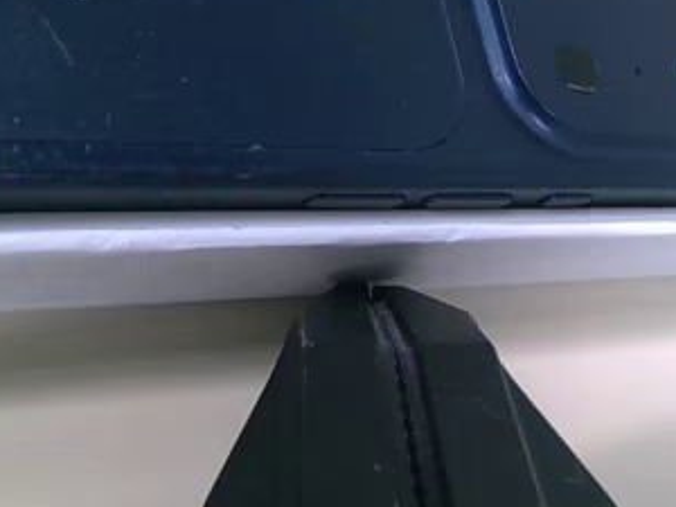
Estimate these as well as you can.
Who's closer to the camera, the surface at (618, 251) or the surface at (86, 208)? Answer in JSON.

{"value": "surface at (86, 208)"}

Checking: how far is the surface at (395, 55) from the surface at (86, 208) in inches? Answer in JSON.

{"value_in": 1.5}

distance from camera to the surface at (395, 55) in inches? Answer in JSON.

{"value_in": 3.8}

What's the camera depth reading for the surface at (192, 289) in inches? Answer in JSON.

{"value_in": 3.7}

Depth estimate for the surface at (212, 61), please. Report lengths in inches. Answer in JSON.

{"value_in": 3.4}

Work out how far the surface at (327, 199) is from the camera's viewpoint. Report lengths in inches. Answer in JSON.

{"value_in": 3.5}

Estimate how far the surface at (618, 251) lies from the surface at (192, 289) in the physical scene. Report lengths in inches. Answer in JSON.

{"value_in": 2.2}

